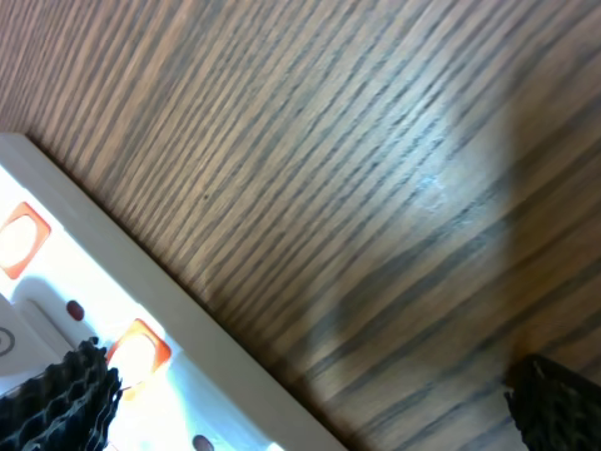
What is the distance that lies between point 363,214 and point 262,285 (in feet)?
0.128

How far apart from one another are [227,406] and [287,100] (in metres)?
0.083

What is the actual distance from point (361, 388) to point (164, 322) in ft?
0.196

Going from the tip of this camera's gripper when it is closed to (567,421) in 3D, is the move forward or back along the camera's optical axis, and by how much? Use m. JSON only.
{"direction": "back", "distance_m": 0.019}

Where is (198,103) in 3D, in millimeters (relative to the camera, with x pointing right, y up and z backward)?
(-29, 35, -118)

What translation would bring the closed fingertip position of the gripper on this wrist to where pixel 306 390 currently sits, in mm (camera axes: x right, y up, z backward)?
(-3, -15, -28)

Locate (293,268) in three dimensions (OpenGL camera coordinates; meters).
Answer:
(-0.002, -0.012, -0.116)

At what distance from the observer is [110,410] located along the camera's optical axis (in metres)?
0.095

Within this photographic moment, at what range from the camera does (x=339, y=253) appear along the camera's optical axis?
10.8 cm

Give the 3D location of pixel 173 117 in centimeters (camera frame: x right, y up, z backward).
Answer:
(-3.8, 3.2, -12.2)

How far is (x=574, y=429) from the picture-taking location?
0.074 metres

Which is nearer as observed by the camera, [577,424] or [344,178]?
[577,424]

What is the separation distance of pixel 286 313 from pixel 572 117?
8.7 cm

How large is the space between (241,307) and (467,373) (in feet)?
0.221

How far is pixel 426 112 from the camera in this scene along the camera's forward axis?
92mm

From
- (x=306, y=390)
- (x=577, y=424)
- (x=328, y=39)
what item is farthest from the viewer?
(x=306, y=390)

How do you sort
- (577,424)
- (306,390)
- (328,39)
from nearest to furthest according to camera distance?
1. (577,424)
2. (328,39)
3. (306,390)

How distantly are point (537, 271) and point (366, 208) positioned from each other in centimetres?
4.2

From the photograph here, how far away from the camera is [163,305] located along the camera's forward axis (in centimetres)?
12.4

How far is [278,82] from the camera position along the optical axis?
0.105 meters

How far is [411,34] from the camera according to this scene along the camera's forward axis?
89 mm

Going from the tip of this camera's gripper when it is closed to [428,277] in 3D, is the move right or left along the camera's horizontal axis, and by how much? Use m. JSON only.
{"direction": "right", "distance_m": 0.027}

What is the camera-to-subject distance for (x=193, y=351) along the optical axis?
0.117 meters

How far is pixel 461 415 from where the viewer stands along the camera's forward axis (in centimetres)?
10.3

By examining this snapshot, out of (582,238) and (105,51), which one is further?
(105,51)

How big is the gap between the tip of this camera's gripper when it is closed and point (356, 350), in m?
0.021
